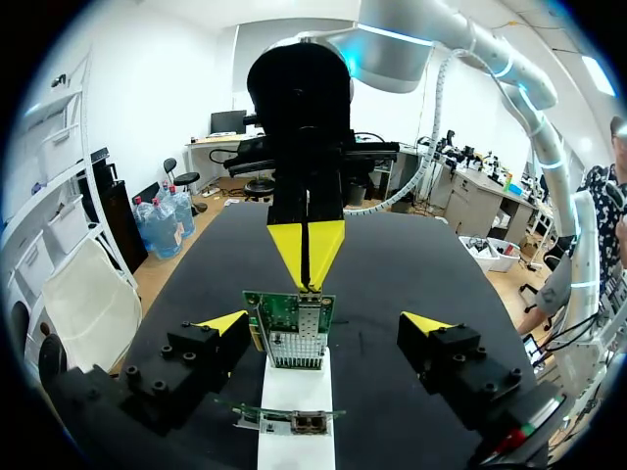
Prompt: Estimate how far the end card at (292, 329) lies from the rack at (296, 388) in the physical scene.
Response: Approx. 3.8 in.

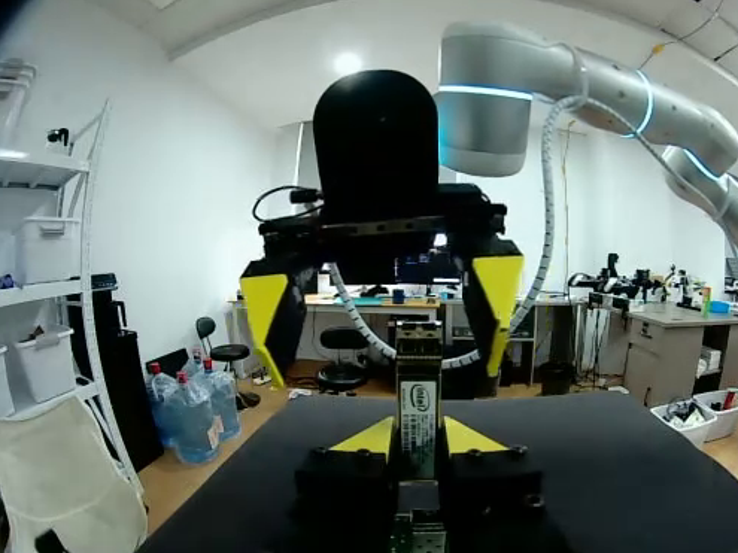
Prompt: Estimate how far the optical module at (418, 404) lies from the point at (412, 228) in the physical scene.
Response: Approx. 4.0 in.

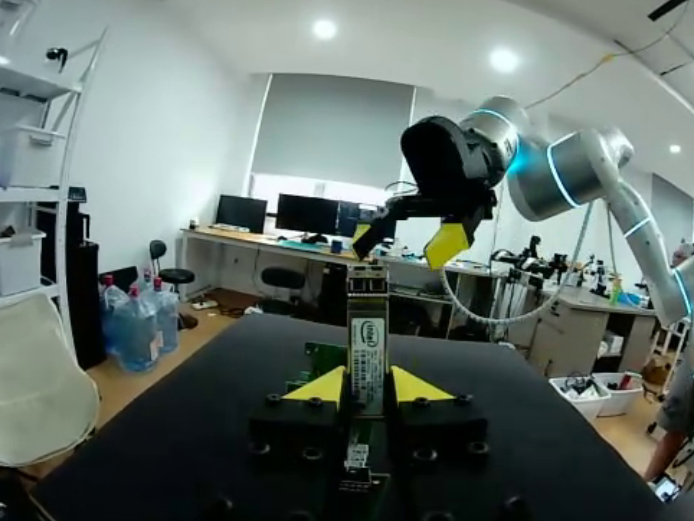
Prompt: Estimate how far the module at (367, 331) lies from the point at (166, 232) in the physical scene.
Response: Approx. 111.1 in.

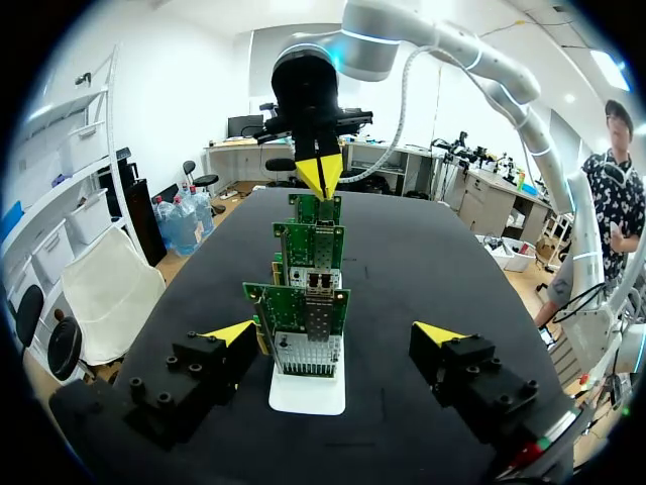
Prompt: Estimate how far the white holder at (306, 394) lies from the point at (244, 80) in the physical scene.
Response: Approx. 141.4 in.

